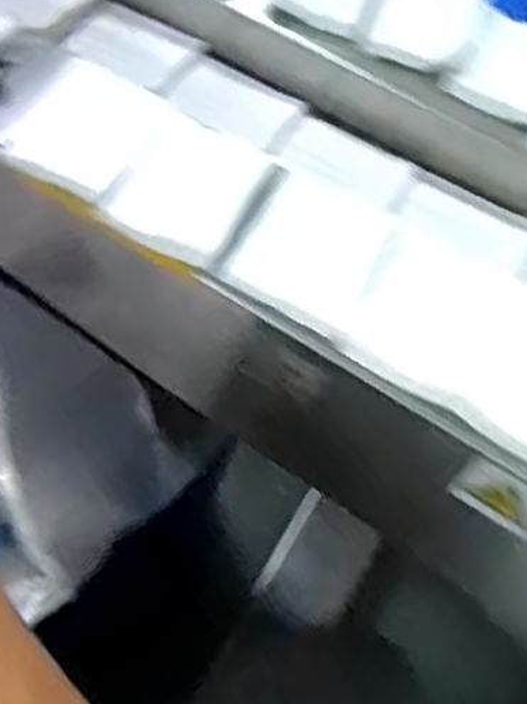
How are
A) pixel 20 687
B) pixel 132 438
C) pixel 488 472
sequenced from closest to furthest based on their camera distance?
pixel 20 687, pixel 488 472, pixel 132 438

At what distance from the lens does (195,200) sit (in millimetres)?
483

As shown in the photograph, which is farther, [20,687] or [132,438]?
[132,438]

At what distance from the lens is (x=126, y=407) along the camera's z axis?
0.908 m

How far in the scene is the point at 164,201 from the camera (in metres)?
0.482

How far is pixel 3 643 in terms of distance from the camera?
0.329 meters

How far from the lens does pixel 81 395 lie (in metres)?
0.897

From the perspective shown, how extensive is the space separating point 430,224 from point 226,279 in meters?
0.177

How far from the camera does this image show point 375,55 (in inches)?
22.72

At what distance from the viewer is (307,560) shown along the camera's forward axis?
3.964 feet

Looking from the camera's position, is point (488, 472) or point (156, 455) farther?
point (156, 455)

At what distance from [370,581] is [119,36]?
0.813m

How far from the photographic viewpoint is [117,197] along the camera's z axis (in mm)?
477

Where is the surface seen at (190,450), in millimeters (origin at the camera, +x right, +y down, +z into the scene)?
(-78, 97, 936)

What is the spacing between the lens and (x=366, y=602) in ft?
3.936

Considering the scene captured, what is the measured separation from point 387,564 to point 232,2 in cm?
79.7

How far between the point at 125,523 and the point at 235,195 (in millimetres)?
484

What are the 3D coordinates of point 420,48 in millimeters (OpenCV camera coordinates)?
(107, -205, 576)

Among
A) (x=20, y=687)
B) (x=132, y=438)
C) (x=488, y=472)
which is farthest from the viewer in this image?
(x=132, y=438)

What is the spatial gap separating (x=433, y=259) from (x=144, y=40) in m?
0.279

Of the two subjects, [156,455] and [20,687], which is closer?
[20,687]

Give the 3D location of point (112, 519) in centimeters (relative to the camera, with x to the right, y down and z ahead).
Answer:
(-14.8, 15.7, 87.8)

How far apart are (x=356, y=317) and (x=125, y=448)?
47.9 cm
